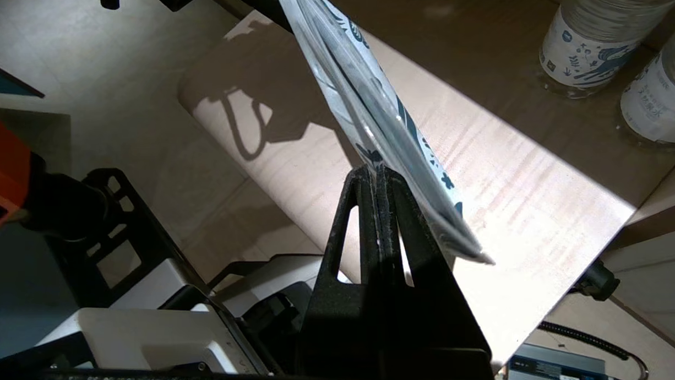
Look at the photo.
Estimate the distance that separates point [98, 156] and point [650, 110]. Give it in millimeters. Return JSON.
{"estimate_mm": 2012}
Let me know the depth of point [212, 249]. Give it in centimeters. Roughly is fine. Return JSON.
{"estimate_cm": 134}
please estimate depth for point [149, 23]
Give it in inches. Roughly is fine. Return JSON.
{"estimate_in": 78}
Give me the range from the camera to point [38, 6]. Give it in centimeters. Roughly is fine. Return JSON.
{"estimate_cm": 237}
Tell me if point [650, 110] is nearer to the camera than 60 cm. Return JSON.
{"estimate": true}
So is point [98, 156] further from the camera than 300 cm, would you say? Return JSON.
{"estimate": false}
